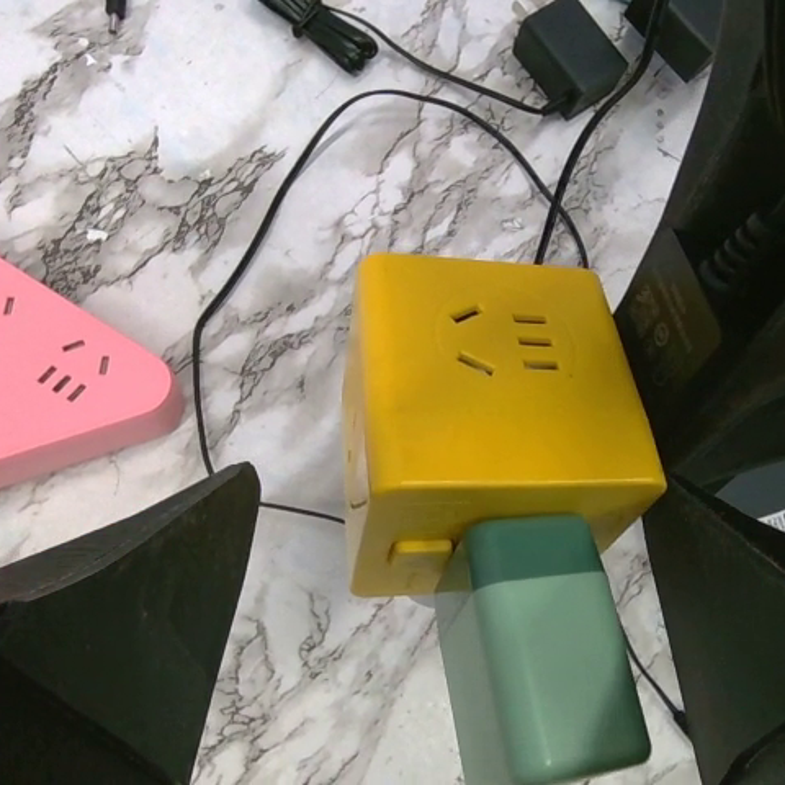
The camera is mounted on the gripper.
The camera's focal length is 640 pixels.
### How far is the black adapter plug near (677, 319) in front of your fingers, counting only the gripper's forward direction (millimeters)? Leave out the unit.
18

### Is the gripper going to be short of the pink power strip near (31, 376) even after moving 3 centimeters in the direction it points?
Yes

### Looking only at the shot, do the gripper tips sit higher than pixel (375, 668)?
Yes

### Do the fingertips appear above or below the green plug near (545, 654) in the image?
Above

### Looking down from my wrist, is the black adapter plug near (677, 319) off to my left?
No

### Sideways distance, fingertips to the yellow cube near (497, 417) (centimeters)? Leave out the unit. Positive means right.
1.1

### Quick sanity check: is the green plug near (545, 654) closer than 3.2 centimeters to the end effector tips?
No

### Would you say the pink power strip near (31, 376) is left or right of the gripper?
left

